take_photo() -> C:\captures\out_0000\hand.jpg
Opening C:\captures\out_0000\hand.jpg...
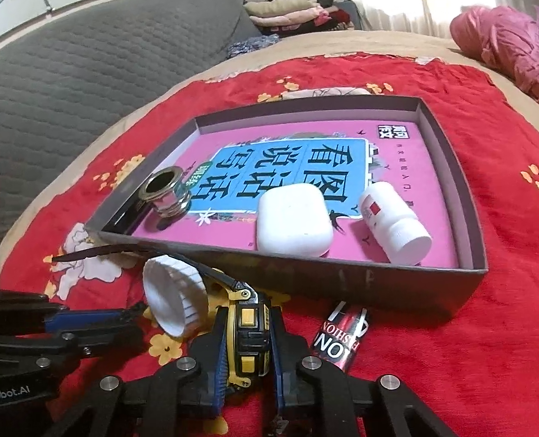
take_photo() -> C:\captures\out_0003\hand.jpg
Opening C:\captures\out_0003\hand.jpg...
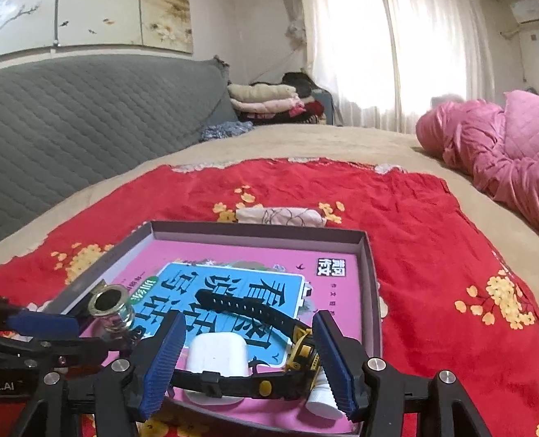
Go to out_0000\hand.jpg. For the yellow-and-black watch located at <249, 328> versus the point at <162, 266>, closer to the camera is the yellow-and-black watch located at <249, 328>.
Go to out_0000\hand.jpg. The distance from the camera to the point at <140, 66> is 31 in.
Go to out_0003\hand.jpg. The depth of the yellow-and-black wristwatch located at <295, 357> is 5 in.
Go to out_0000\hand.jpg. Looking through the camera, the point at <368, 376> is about 4 in away.
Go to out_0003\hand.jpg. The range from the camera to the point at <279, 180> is 20 in.
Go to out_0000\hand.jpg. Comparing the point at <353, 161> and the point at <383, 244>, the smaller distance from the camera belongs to the point at <383, 244>.
